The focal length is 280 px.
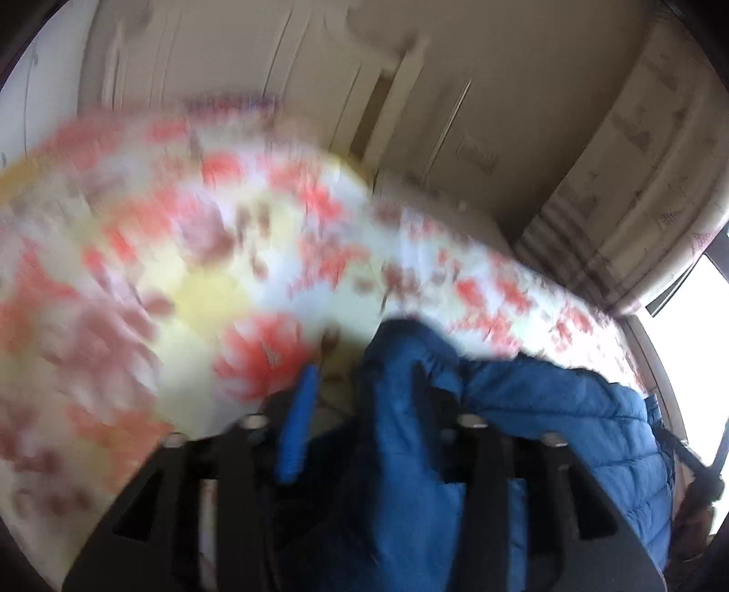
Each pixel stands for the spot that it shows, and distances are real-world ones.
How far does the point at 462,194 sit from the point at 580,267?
58.5cm

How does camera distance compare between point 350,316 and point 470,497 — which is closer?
point 470,497

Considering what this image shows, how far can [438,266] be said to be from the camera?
0.35 m

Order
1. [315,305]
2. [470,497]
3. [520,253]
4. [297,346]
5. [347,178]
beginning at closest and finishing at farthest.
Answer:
1. [470,497]
2. [297,346]
3. [315,305]
4. [347,178]
5. [520,253]

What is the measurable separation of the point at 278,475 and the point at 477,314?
0.30m

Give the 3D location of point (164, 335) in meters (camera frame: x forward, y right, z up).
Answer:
(0.137, -0.118, -0.020)

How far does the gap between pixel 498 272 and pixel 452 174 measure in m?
0.81

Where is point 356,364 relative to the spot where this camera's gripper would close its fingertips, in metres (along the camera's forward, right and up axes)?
(0.084, -0.005, -0.013)

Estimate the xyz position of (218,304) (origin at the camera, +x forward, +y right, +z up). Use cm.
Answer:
(17.5, -9.9, -0.2)

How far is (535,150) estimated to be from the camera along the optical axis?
35.79 inches

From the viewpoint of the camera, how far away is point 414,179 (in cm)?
106.0

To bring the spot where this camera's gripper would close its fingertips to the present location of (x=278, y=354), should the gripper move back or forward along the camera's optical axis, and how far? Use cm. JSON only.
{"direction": "forward", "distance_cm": 6.2}

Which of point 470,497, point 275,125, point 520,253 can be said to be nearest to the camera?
point 470,497

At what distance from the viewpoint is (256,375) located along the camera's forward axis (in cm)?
17.5

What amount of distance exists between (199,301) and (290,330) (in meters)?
0.07

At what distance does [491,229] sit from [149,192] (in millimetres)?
1111

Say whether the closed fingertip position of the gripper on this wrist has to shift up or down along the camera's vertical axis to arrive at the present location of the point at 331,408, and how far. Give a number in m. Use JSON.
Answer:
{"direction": "down", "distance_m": 0.038}

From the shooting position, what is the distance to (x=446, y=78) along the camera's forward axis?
766 millimetres

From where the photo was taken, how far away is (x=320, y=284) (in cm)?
25.5

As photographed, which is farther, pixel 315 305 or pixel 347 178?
pixel 347 178

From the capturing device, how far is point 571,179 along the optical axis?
2.501 ft

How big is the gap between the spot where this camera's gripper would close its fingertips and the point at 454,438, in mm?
63

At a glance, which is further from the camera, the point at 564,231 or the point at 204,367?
the point at 564,231

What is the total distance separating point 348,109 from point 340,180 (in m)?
0.73

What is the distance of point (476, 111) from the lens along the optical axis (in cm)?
84.5

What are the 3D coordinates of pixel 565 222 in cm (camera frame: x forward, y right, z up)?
(80.6, 73.7, 29.1)

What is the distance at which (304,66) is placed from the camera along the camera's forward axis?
0.75 m
